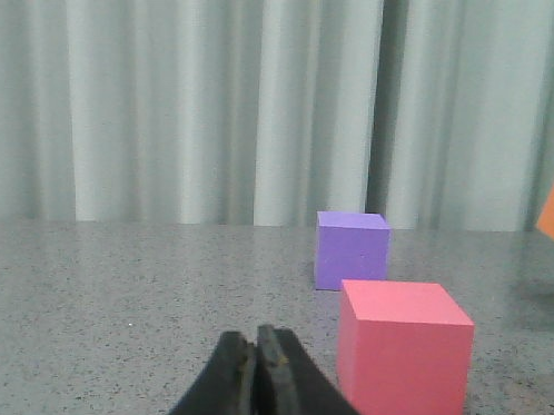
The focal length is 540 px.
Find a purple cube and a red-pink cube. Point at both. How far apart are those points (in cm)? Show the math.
Purple cube: at (354, 239), depth ≈ 47.6 cm
Red-pink cube: at (405, 339), depth ≈ 28.3 cm
Difference in the image plane ≈ 5.3 cm
Depth difference = 47.6 - 28.3 = 19.3 cm
Total distance = √(difference in the image plane² + depth difference²) = √(5.3² + 19.3²) = 20.0 cm
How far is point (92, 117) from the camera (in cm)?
67.8
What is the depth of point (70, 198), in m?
0.72
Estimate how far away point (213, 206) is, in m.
0.72
